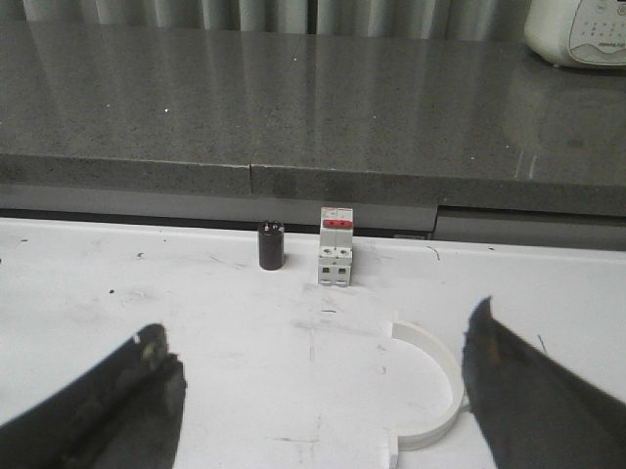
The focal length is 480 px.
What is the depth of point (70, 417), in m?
0.075
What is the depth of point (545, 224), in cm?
59.1
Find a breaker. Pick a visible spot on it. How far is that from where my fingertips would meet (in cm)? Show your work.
Where the fingertips would meet: pixel (322, 355), depth ≈ 11.7 cm
Breaker: pixel (334, 261), depth ≈ 51.3 cm
Ahead = object depth - fingertip depth = 51.3 - 11.7 = 39.6 cm
Right of the fingertips ≈ 2.3 cm
Down from the fingertips ≈ 0.9 cm
Total distance = sqrt(ahead^2 + right^2 + down^2) = sqrt(39.6^2 + 2.3^2 + 0.9^2) = 39.7 cm
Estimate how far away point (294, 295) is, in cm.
52.2
